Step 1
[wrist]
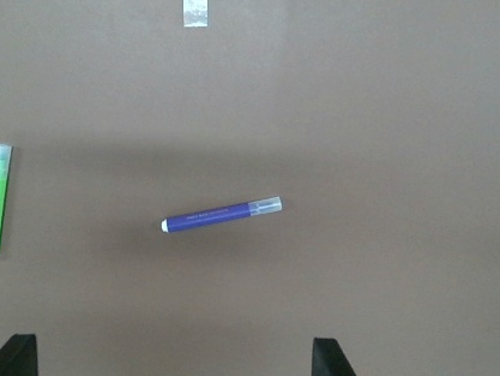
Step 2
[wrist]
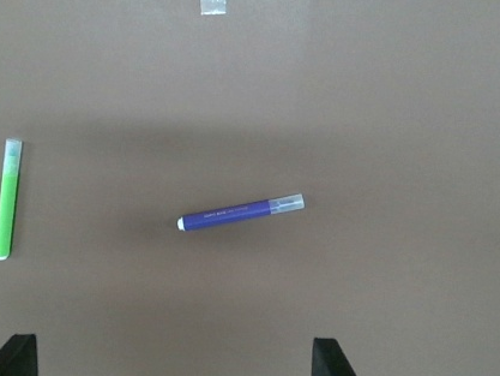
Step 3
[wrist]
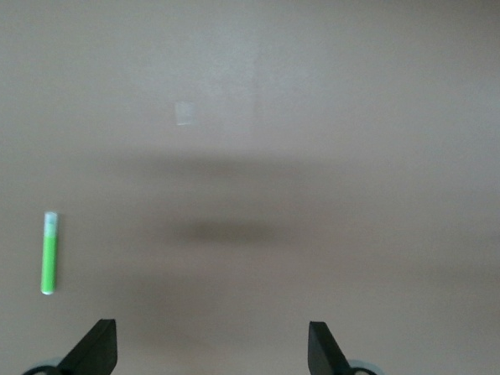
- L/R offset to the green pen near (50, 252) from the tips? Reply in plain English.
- Roughly 272 mm left for the green pen near (50, 252).
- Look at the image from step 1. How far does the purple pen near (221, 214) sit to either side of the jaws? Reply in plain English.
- It comes to 26 mm right.
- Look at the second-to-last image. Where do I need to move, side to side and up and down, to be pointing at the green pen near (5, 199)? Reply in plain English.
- It needs 203 mm left and 3 mm up.
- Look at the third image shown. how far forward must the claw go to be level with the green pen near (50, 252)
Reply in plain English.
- Approx. 327 mm.
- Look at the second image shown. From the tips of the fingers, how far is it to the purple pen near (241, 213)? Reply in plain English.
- The gap is 326 mm.
